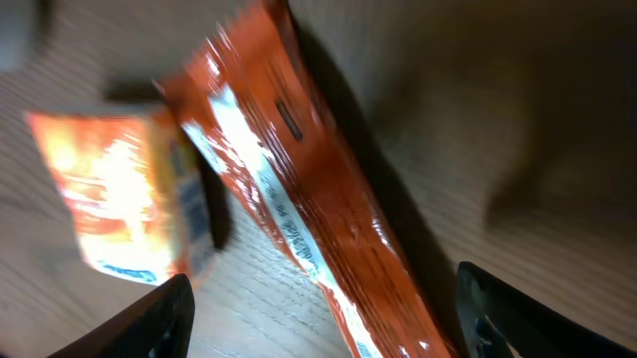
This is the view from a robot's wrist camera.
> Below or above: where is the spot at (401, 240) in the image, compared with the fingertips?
The spot at (401, 240) appears above the fingertips in the image.
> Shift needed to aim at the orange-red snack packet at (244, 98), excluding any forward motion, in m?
0.022 metres left and 0.052 metres up to line up with the orange-red snack packet at (244, 98).
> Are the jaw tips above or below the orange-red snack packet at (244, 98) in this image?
The jaw tips appear below the orange-red snack packet at (244, 98) in the image.
